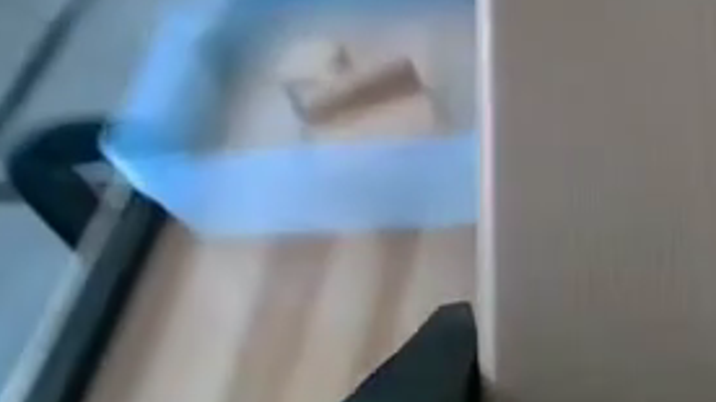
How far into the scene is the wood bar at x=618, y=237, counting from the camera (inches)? 3.3
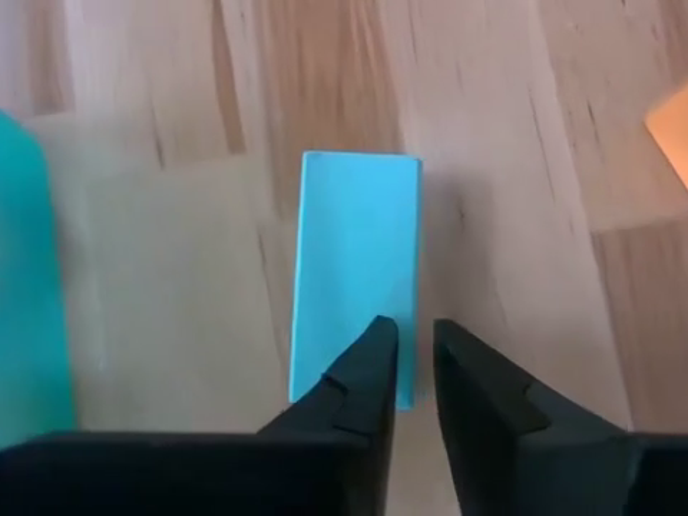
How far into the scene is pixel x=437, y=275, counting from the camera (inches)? 4.8
